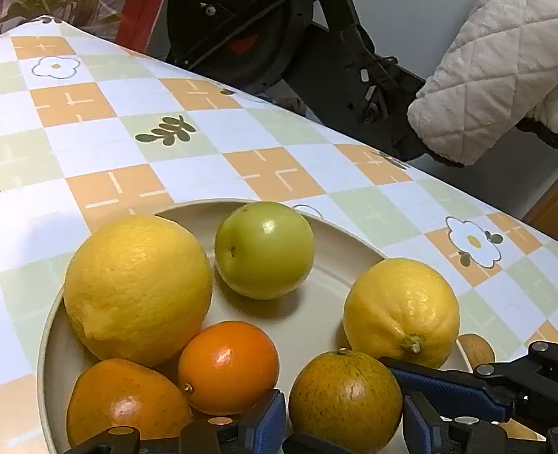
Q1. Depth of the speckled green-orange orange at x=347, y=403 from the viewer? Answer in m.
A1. 0.134m

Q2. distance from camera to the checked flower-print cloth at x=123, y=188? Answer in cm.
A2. 25.0cm

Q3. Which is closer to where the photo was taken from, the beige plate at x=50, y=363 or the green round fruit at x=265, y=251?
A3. the beige plate

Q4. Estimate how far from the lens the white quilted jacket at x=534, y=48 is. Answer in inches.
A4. 23.2in

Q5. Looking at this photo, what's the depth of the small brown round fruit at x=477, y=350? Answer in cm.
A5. 22.3cm

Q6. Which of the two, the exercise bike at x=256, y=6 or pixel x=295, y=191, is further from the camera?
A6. the exercise bike at x=256, y=6

